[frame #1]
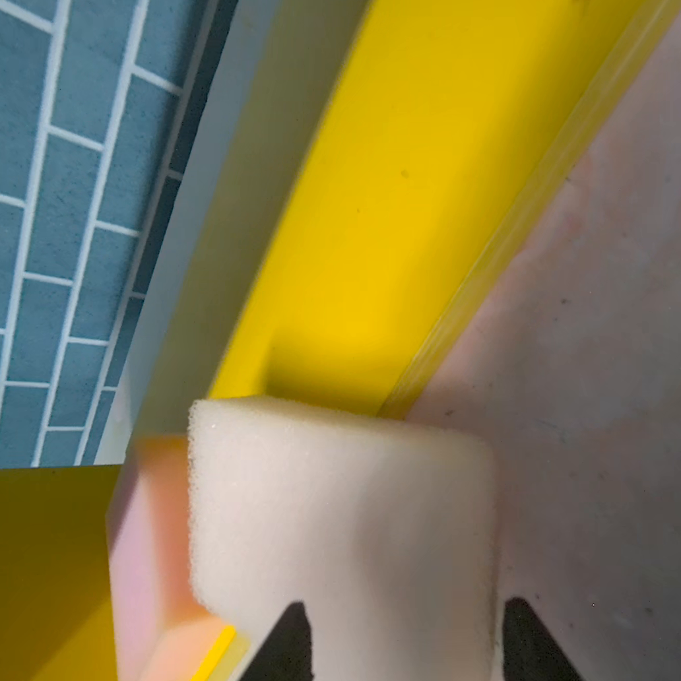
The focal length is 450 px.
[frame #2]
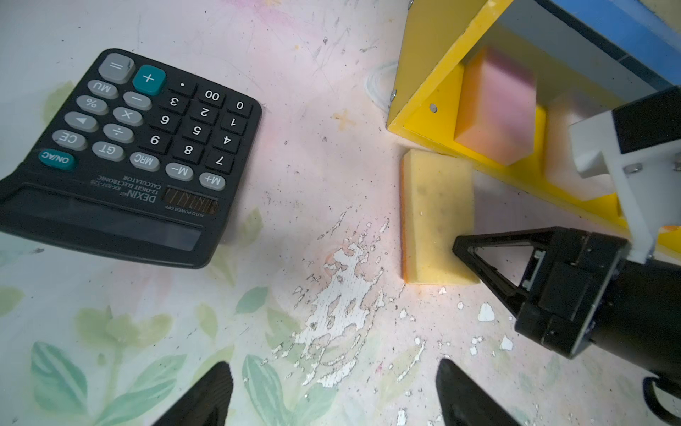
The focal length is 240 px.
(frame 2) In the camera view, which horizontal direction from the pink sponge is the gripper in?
Left.
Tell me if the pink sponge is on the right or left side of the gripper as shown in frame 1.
Left.
